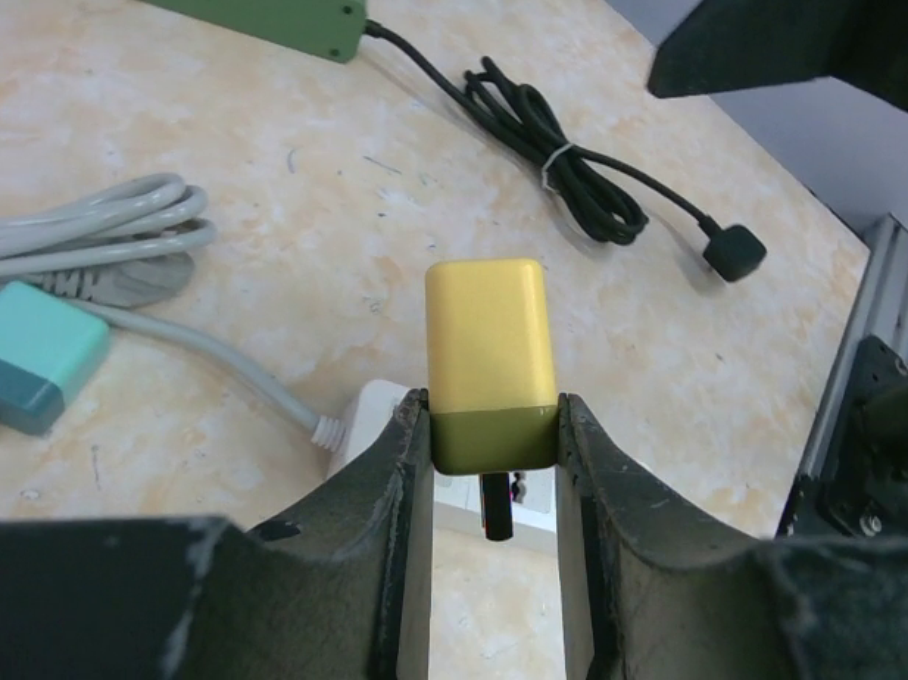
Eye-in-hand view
Question: If this photo were flipped vertically, which side would the green adapter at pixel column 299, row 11 be on, left or right?
Answer: left

Question: In the camera's image, would moving the yellow plug at pixel column 490, row 355 straight to the right head it toward the green adapter?
Answer: no

Question: If the robot grabbed at the view's centre and missed the teal plug at pixel column 13, row 364, on which side of the teal plug at pixel column 13, row 364 did that attempt land, left or right?
Answer: right

Question: Which would a tape measure from the camera show a smaller reading for, the green adapter or the yellow plug at pixel column 490, row 355?
Answer: the yellow plug

Question: Would turning the camera right swing it away from or toward the teal plug at pixel column 13, row 364?
Answer: away from

Question: Were the two exactly the same model, which would appear tinier in this gripper's view, the green adapter or the teal plug at pixel column 13, row 364?
Answer: the green adapter

